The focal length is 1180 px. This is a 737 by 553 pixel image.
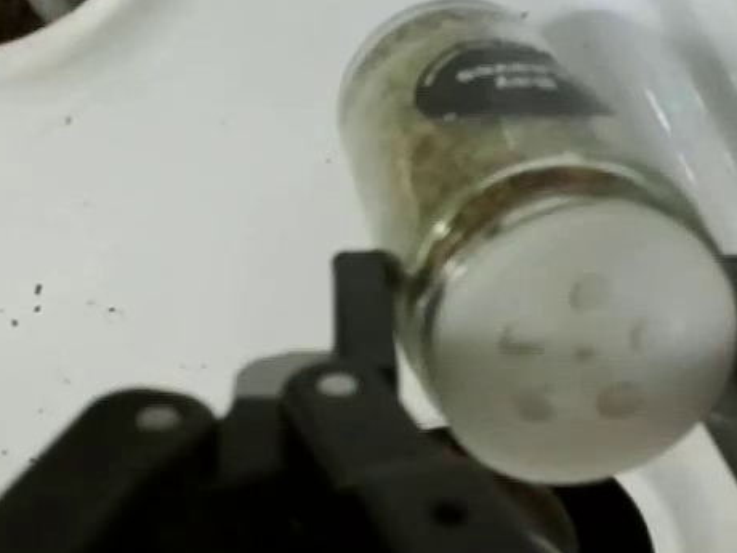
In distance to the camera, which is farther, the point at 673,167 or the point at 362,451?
the point at 673,167

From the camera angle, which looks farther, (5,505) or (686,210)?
(686,210)

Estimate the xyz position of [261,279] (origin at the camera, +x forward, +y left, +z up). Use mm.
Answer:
(274, 25, -1)

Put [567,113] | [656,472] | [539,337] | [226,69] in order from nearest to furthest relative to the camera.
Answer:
[539,337], [567,113], [226,69], [656,472]

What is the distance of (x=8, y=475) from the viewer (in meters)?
0.29

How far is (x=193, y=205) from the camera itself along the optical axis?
266 mm

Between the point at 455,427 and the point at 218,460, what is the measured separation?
42mm

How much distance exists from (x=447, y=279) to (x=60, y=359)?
0.16m

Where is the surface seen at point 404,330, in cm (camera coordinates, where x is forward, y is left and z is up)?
(15.2, -0.5, -0.7)

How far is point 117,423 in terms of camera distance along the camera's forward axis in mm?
116

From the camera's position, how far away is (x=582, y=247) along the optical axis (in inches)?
5.65

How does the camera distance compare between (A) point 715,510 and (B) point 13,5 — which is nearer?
(B) point 13,5

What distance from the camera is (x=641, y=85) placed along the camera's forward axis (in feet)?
0.84

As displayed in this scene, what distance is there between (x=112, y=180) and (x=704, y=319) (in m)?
0.15

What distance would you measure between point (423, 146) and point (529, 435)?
0.150ft

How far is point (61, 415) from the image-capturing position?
0.938ft

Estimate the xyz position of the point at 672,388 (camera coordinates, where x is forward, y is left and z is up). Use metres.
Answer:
(0.151, -0.038, -0.014)

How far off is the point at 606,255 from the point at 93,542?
0.07 meters

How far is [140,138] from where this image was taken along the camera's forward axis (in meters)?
0.26

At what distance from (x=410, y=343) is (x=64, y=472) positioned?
0.179 ft

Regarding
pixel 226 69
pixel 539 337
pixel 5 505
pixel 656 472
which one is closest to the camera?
pixel 5 505

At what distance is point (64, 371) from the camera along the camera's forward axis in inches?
11.05

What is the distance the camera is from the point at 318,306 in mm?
278
